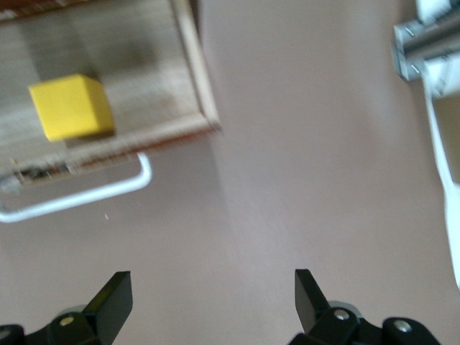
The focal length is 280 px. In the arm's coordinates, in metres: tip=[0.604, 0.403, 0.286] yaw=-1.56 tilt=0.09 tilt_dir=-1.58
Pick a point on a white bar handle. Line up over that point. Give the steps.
White bar handle: at (133, 183)
Going straight down, the gripper lands at: (207, 190)
Gap right in the image: about -0.079 m
Gap up in the image: about 0.035 m
Image right, in the arm's axes = (cos(yaw), sin(yaw)) = (cos(-1.56), sin(-1.56)) = (0.011, -1.000)
Image up, in the arm's axes = (-sin(yaw), cos(yaw)) = (1.000, 0.011)
Move = gap right * image right + gap up * image up = -0.079 * (0.011, -1.000) + 0.035 * (1.000, 0.011) = (0.034, 0.079) m
New position = tip + move = (0.604, 0.403) + (0.034, 0.079) = (0.638, 0.482) m
Length of the move = sqrt(0.034^2 + 0.079^2) = 0.086 m
Lined up before the move (within 0.02 m)? 0.086 >= 0.02, so no
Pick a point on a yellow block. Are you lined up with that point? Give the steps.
Yellow block: at (72, 107)
Going straight down, the gripper lands at: (207, 190)
Gap right in the image: about -0.094 m
Gap up in the image: about 0.103 m
Image right, in the arm's axes = (cos(yaw), sin(yaw)) = (cos(-1.56), sin(-1.56)) = (0.011, -1.000)
Image up, in the arm's axes = (-sin(yaw), cos(yaw)) = (1.000, 0.011)
Move = gap right * image right + gap up * image up = -0.094 * (0.011, -1.000) + 0.103 * (1.000, 0.011) = (0.102, 0.095) m
New position = tip + move = (0.604, 0.403) + (0.102, 0.095) = (0.706, 0.498) m
Length of the move = sqrt(0.102^2 + 0.095^2) = 0.139 m
Lined up (within 0.02 m)? 0.139 >= 0.02, so no
